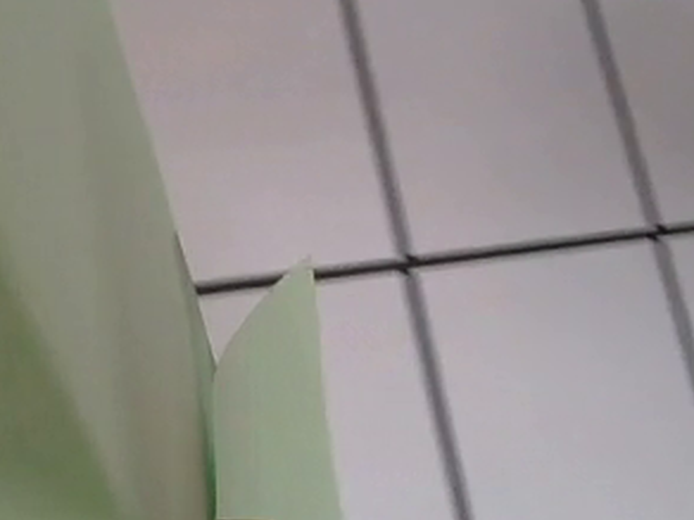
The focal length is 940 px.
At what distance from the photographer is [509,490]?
294 millimetres

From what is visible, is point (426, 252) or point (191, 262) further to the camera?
point (426, 252)

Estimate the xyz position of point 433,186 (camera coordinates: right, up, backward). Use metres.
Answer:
(0.027, 0.024, -0.308)

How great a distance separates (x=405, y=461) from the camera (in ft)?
0.923

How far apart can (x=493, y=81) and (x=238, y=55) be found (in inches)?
3.61

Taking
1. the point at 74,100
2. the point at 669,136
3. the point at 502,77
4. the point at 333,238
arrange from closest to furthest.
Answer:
the point at 74,100 → the point at 333,238 → the point at 502,77 → the point at 669,136

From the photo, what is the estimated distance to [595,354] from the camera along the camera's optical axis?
0.320m

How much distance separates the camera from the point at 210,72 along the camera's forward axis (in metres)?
0.282

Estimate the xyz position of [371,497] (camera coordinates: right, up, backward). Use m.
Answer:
(0.006, -0.067, -0.274)

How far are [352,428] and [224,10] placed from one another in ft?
0.437

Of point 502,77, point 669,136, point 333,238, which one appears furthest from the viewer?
point 669,136

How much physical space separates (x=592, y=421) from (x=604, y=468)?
1.5 centimetres

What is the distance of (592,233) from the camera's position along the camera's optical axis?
13.06 inches

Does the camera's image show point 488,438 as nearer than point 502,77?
Yes

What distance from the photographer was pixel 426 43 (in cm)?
32.1

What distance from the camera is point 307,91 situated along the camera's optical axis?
296mm

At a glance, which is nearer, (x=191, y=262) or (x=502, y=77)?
(x=191, y=262)

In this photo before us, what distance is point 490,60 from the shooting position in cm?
33.1

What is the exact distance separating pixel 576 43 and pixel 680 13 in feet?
0.178

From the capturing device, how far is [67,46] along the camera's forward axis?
268 mm

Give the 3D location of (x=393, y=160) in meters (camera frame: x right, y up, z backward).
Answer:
(0.014, 0.032, -0.304)

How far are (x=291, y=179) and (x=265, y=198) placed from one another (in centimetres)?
1.1

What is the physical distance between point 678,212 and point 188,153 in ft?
0.590
